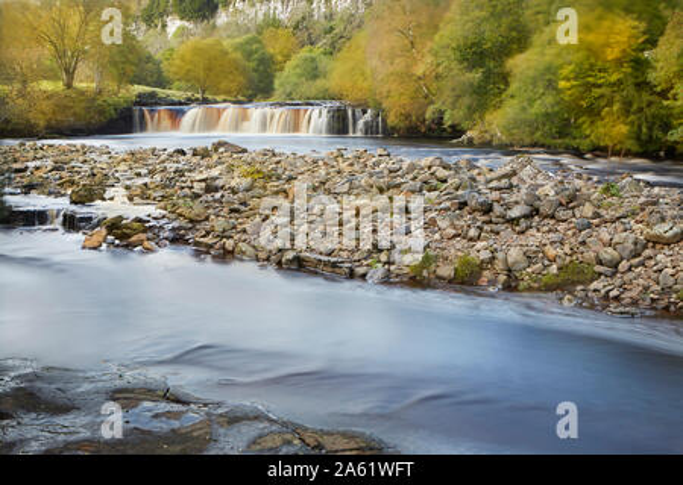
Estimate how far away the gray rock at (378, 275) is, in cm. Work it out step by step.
Opposite edges: (366, 274), (388, 274)
True size ≈ 35.1 cm
Size in pixels = 388 - 366 = 22 px
Focal length ≈ 610 px
Distance from the camera = focal length × true size / size in pixels = 610 × 35.1 / 22 = 973.2 cm
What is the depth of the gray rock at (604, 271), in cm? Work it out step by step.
Opposite edges: (593, 268), (615, 273)
True size ≈ 32.9 cm
Size in pixels = √((615 - 593)² + (273 - 268)²) = 23 px
Distance from the camera = focal length × true size / size in pixels = 610 × 32.9 / 23 = 872.6 cm
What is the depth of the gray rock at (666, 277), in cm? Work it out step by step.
Opposite edges: (666, 268), (666, 288)
True size ≈ 28.1 cm
Size in pixels = 288 - 268 = 20 px
Distance from the camera = focal length × true size / size in pixels = 610 × 28.1 / 20 = 857.0 cm
